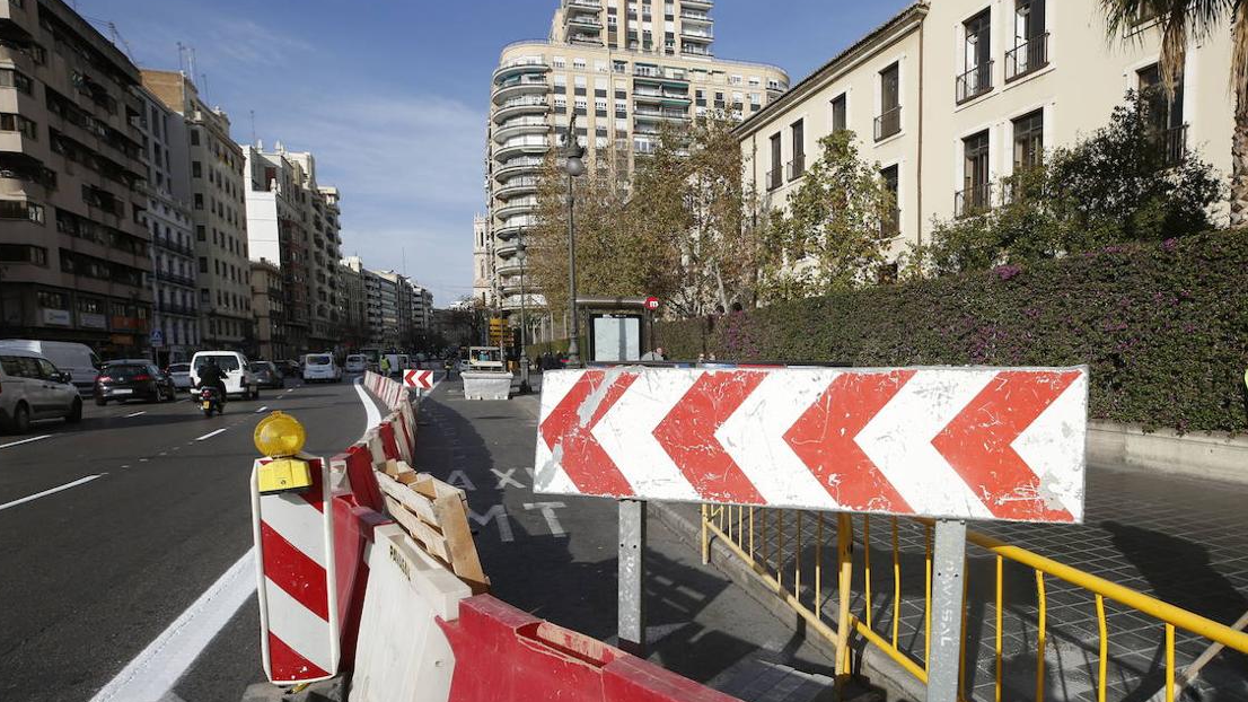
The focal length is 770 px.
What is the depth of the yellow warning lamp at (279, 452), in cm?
352.0
